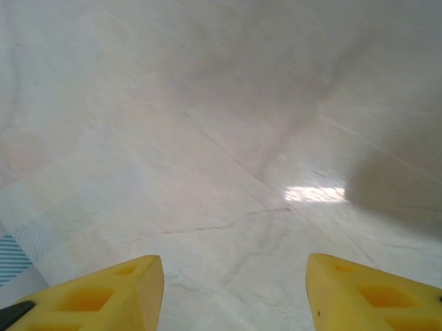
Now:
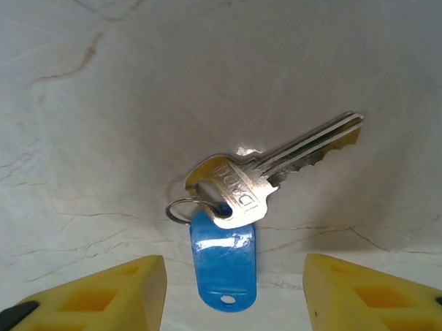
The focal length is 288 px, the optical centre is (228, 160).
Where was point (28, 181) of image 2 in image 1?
[286, 313]
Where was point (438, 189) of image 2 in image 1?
out of view
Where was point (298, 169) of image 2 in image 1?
out of view
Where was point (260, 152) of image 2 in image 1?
out of view
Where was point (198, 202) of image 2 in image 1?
out of view
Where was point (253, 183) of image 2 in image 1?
out of view
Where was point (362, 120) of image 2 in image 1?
out of view
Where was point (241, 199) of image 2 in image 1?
out of view
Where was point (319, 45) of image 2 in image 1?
out of view
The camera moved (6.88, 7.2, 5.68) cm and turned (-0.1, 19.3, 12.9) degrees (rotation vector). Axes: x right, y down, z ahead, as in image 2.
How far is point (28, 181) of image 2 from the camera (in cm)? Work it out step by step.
Match in image 1: (286, 313)
Lens distortion: small
With the camera's turn undone = (286, 313) rotated by (0.1, -19.3, -12.9) degrees = (221, 302)
Shift in x = 221 − 28 = 193 px
Pixels from centre = 221 − 228 = -7 px
Depth = (focal length × move right − pixels from centre × move ahead) / shift = (288 × 6.88 − (-7) × 5.68) / 193 = (1981.44 − (-39.76)) / 193 = 2021.2 / 193 = 10.5 cm
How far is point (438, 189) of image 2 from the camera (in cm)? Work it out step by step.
Match in image 1: out of view, so can't triangulate
Depth by eye ≈ 7.6 cm
